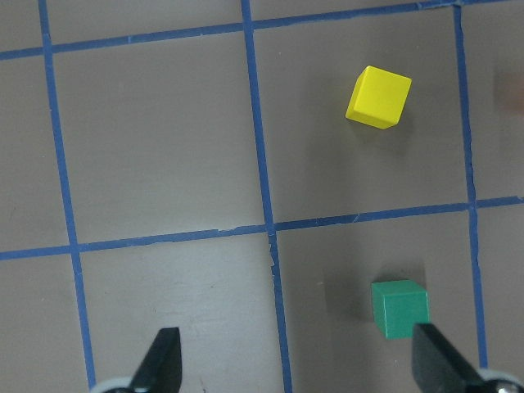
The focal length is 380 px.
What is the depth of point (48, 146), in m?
0.452
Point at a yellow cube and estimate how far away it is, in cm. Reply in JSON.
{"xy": [381, 90], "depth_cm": 39.5}
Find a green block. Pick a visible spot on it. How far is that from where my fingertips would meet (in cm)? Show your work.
Where the fingertips would meet: at (293, 334), depth ≈ 16.0 cm
Green block: at (401, 302), depth ≈ 40.5 cm
Ahead = object depth - fingertip depth = 40.5 - 16.0 = 24.5 cm
Right of the fingertips ≈ 13.4 cm
Down from the fingertips ≈ 5.4 cm
Total distance = √(ahead² + right² + down²) = √(24.5² + 13.4² + 5.4²) = 28.4 cm
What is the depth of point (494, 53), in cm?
43.9
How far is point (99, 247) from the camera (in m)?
0.458
